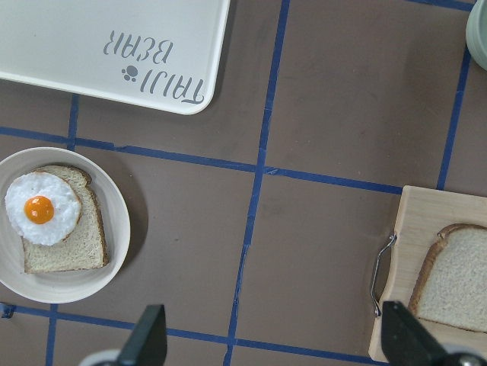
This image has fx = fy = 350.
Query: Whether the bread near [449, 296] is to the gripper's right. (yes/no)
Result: yes
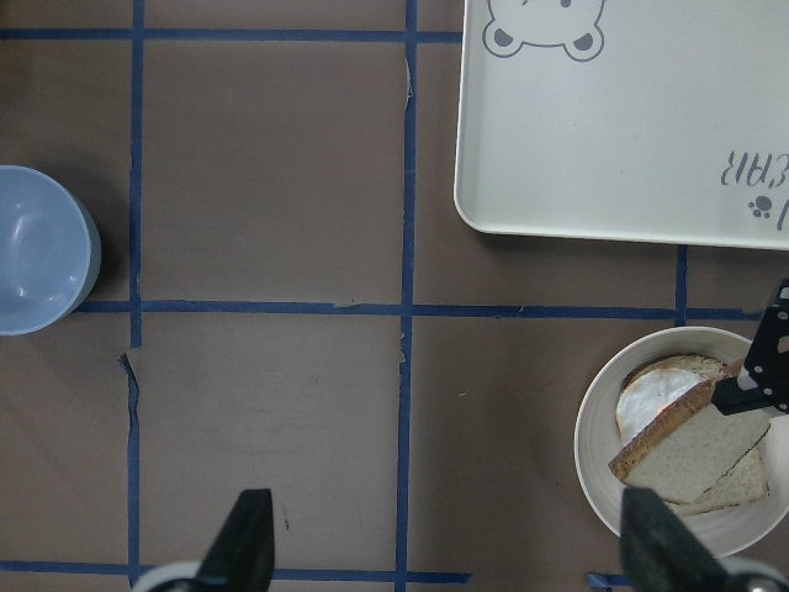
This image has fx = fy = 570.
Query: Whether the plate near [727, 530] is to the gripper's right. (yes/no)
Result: yes
